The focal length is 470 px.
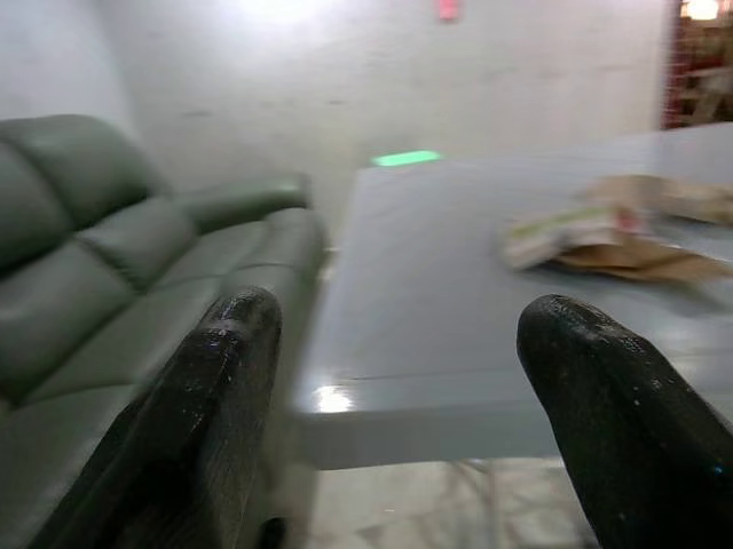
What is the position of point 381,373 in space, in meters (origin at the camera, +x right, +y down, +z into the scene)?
(0.009, 0.067, 0.318)

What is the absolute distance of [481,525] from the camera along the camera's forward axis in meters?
0.970

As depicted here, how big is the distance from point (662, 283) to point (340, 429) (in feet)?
0.941

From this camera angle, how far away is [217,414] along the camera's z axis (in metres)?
0.062

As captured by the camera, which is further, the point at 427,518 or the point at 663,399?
the point at 427,518

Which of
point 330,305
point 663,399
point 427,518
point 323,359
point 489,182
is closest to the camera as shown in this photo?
point 663,399

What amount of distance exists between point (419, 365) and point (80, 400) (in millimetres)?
828

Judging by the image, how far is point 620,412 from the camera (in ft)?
0.217

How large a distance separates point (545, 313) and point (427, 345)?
0.826 ft

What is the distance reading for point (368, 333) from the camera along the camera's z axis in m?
0.370

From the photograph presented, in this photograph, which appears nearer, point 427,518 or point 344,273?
point 344,273

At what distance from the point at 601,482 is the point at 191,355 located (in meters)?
0.066

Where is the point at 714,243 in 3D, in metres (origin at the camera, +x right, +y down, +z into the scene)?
(0.317, -0.030, 0.424)

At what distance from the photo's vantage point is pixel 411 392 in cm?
29.6

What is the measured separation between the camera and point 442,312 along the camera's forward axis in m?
0.384

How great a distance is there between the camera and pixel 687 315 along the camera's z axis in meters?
0.329

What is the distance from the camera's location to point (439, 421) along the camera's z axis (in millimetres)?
272

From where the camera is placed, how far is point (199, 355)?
0.234ft

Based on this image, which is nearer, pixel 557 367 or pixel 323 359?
pixel 557 367

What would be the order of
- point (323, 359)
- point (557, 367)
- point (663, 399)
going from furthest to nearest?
point (323, 359) > point (557, 367) > point (663, 399)

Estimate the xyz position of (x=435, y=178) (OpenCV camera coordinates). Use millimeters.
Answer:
(126, -184, 881)

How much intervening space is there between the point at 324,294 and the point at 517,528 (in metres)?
0.791

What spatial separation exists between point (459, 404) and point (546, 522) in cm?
86.1
